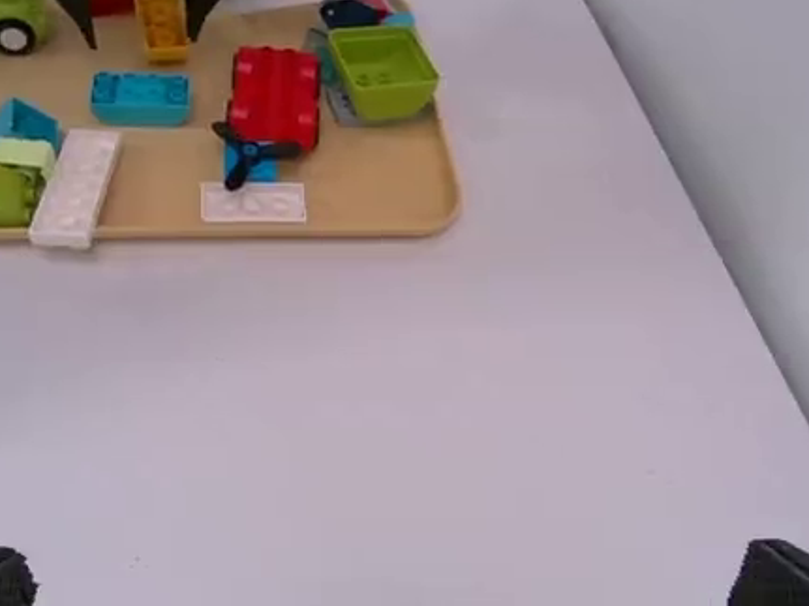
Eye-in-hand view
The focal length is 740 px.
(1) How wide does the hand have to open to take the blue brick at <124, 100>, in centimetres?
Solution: 3.5 centimetres.
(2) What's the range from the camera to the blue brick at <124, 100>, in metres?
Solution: 0.483 metres.
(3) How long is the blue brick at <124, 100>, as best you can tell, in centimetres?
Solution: 6.2 centimetres.
